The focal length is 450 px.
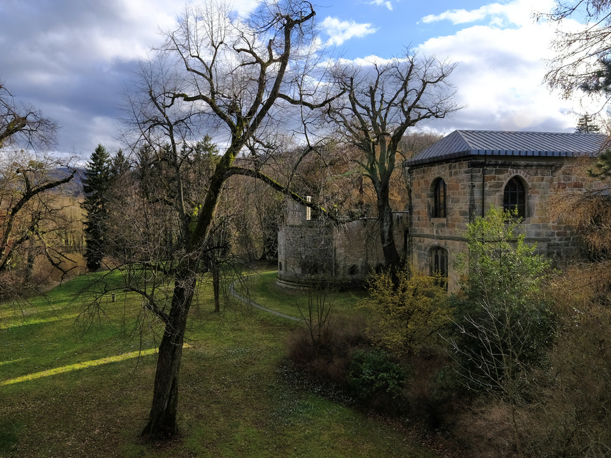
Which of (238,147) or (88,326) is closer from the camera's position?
(238,147)

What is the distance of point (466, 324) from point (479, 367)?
1429mm

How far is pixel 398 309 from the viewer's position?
46.7ft

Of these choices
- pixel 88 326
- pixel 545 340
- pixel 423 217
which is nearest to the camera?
pixel 545 340

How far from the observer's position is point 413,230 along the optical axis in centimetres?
2316

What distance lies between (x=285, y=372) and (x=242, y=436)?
417 cm

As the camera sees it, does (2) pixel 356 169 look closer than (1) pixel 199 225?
No

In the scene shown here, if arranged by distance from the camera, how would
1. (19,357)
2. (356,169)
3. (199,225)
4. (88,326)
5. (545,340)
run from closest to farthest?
(199,225) < (545,340) < (19,357) < (88,326) < (356,169)

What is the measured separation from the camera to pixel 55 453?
9.25 m

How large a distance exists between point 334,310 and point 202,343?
6.09 metres

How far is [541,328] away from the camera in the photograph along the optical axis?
38.9ft

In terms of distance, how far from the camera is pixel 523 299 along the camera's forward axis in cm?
1173

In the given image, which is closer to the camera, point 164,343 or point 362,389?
point 164,343

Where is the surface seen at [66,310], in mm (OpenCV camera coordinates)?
(-12517, 4237, 22030)

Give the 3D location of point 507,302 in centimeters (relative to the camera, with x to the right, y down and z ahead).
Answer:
(446, 163, 1151)

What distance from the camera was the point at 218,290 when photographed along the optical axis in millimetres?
21308

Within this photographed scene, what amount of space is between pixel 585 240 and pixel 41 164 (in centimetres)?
1803

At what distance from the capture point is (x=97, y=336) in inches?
704

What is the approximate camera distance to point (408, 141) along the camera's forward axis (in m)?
48.1

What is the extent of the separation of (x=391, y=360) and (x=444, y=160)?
965 cm

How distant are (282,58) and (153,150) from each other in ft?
11.6

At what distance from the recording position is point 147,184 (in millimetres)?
10051

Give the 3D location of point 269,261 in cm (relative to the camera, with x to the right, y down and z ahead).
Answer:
(-330, 264, 3813)
